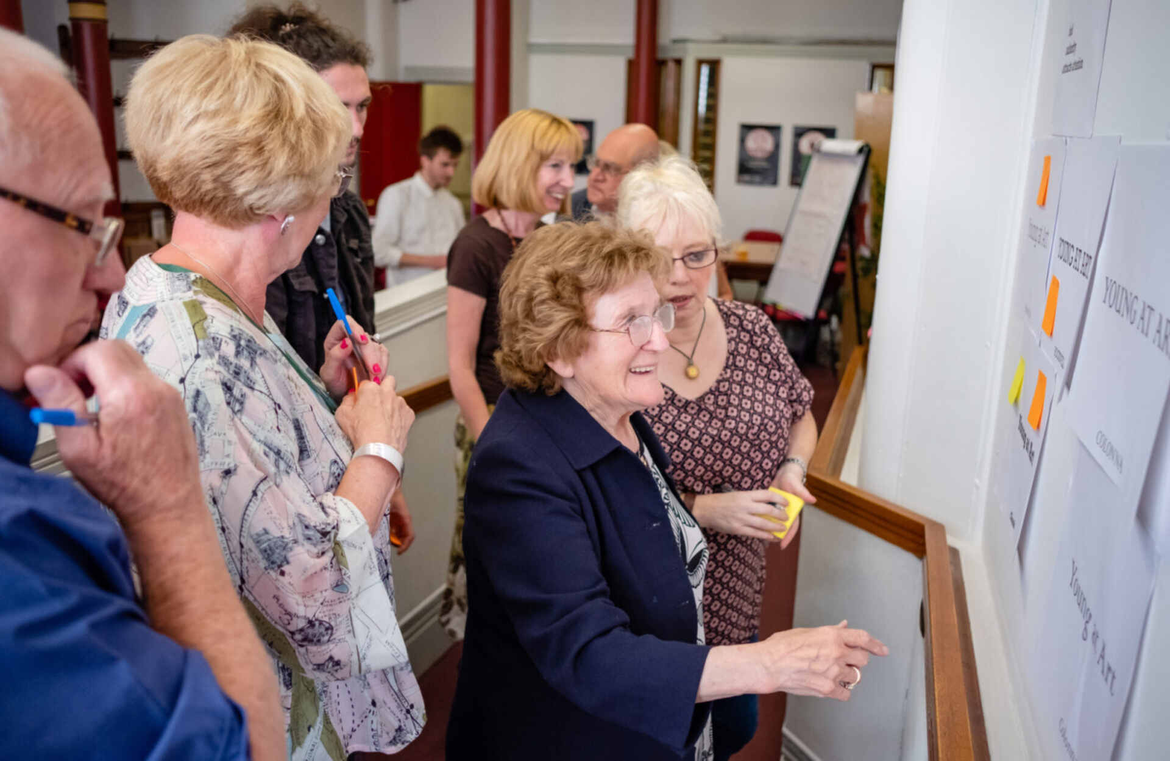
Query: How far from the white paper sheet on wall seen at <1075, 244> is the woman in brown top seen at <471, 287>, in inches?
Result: roughly 46.4in
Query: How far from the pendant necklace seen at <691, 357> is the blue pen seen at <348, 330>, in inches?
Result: roughly 23.9in
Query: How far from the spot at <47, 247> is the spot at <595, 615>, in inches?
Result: roughly 28.6in
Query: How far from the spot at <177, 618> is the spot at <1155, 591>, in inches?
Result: roughly 35.1in
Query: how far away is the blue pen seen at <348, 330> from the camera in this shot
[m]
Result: About 1.666m.
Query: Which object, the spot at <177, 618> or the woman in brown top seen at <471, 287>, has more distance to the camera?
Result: It would be the woman in brown top seen at <471, 287>.
